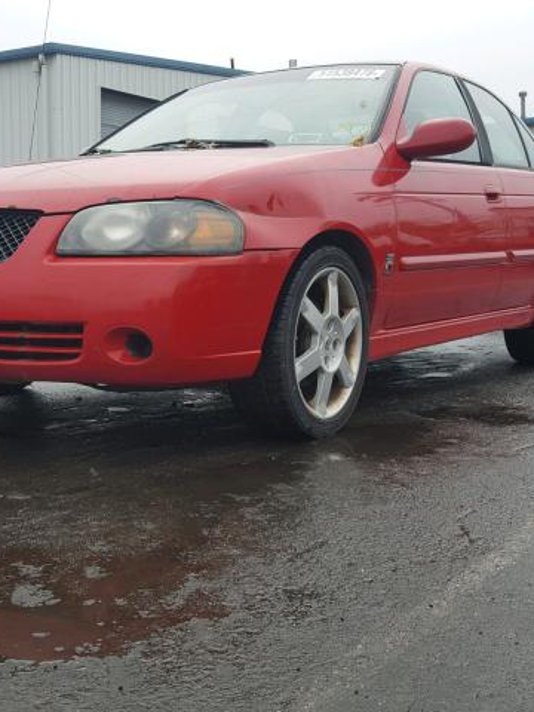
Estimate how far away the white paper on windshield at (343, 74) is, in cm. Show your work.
Edge pixels: (311, 73), (385, 73)
Actual span: about 34.2 cm
Span in the image = 385 - 311 = 74 px
Focal length: about 1120 px
Depth = focal length * actual span / span in the image = 1120 * 34.2 / 74 = 517.6 cm
